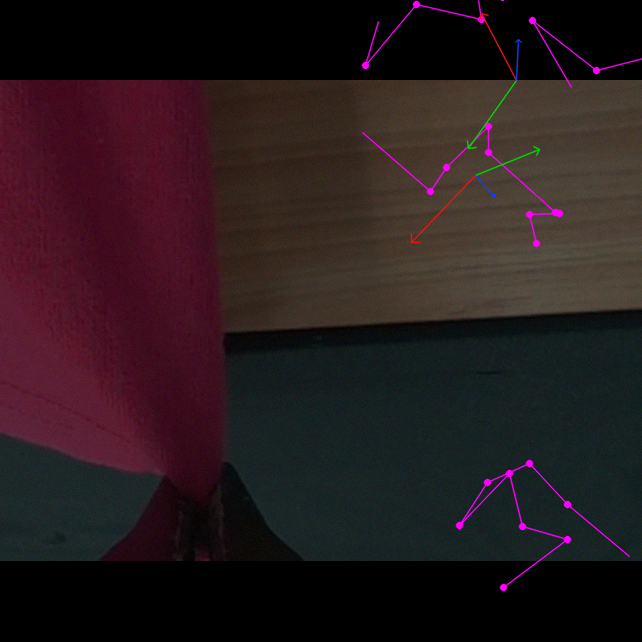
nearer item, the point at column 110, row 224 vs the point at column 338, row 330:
point at column 110, row 224
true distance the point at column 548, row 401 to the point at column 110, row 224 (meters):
0.086
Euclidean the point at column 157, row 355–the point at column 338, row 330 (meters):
0.034
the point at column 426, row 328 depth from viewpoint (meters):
0.149
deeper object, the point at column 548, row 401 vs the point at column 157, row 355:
point at column 548, row 401
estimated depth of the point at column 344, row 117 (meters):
0.122
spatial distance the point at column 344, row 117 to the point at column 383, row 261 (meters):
0.027
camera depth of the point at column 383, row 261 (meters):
0.139
